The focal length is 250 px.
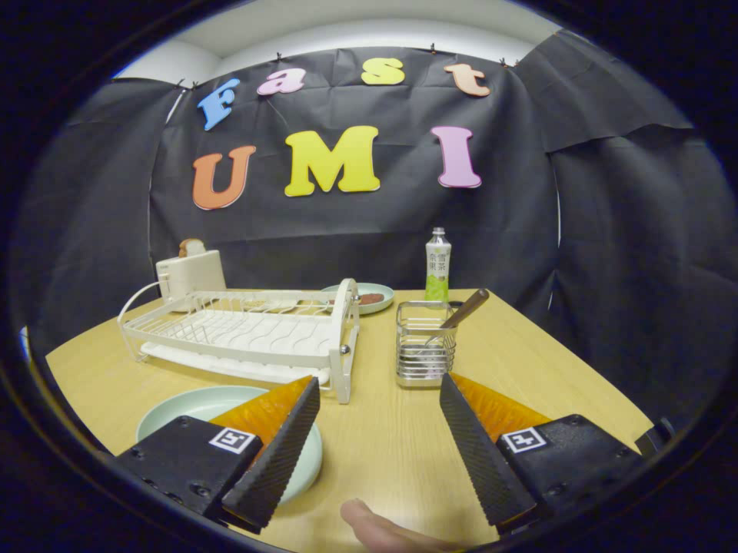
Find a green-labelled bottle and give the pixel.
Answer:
(437, 265)

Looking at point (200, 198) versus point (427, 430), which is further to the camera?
point (200, 198)

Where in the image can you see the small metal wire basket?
[425, 353]

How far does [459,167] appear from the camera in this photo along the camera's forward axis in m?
0.769

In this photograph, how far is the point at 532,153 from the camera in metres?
0.712

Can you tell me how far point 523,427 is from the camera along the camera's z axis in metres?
0.069

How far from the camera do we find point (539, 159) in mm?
712

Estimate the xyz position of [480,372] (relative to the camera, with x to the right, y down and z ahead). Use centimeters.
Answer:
(15.6, 15.5, 30.1)

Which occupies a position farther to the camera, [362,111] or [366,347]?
[362,111]

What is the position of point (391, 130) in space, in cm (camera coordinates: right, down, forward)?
(7.5, -62.6, 76.8)

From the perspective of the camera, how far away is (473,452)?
0.069 metres

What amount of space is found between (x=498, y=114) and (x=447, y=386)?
1141 millimetres

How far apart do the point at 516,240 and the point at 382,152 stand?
614mm

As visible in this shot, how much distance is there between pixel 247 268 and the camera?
87.5cm

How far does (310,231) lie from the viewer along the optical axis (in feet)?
2.769

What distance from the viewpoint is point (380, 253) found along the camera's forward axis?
844 mm

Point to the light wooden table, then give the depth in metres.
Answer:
(560, 369), 0.262 metres

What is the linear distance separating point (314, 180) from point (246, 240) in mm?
360

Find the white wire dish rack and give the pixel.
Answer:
[244,330]

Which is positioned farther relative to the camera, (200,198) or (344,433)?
(200,198)

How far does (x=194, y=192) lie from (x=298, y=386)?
1.119 metres
